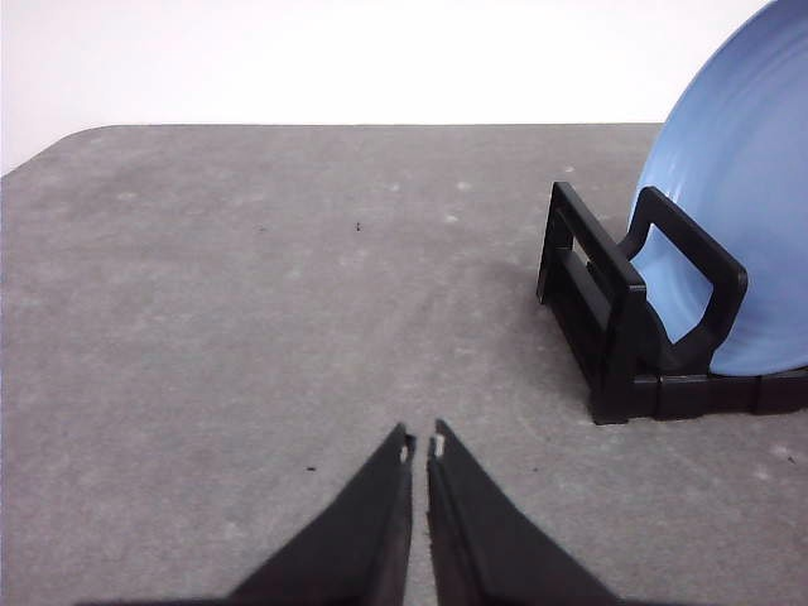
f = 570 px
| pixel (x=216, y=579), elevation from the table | 0 mm |
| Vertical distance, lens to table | 204 mm |
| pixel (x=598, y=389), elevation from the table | 17 mm |
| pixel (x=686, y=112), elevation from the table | 107 mm |
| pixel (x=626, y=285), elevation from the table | 74 mm |
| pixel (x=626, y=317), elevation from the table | 59 mm |
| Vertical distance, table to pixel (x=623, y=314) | 61 mm |
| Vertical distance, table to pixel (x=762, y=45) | 150 mm |
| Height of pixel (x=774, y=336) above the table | 41 mm |
